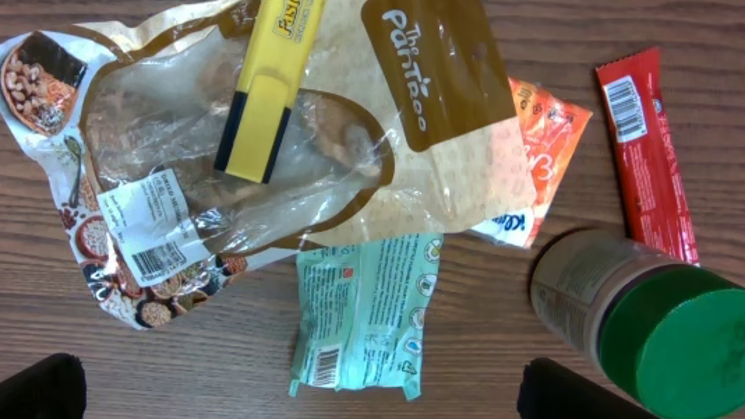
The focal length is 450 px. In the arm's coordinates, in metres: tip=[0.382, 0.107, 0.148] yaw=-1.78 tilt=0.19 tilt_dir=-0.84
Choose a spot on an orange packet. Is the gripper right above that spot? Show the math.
Orange packet: at (553, 118)
Going straight down, the gripper lands at: (276, 217)
Offset right in the image ≈ 0.133 m
Offset up in the image ≈ 0.046 m
Image right, in the arm's axes = (cos(yaw), sin(yaw)) = (cos(-1.78), sin(-1.78)) = (-0.208, -0.978)
Image up, in the arm's axes = (-sin(yaw), cos(yaw)) = (0.978, -0.208)
Move = offset right × image right + offset up × image up = 0.133 × (-0.208, -0.978) + 0.046 × (0.978, -0.208) = (0.017, -0.140) m
Goal = tip + move = (0.382, 0.107) + (0.017, -0.140) = (0.399, -0.033) m
Length of the move = √(0.017² + (-0.140)²) = 0.141 m
Lined up (within 0.02 m)? 0.141 ≥ 0.02, so no
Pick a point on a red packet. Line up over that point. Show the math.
Red packet: at (659, 215)
Going straight down, the gripper lands at: (276, 217)
Offset right in the image ≈ 0.212 m
Offset up in the image ≈ -0.008 m
Image right, in the arm's axes = (cos(yaw), sin(yaw)) = (cos(-1.78), sin(-1.78)) = (-0.208, -0.978)
Image up, in the arm's axes = (-sin(yaw), cos(yaw)) = (0.978, -0.208)
Move = offset right × image right + offset up × image up = 0.212 × (-0.208, -0.978) + (-0.008) × (0.978, -0.208) = (-0.052, -0.206) m
Goal = tip + move = (0.382, 0.107) + (-0.052, -0.206) = (0.330, -0.099) m
Length of the move = √((-0.052)² + (-0.206)²) = 0.212 m
Lined up already (within 0.02 m)? 0.212 ≥ 0.02, so no
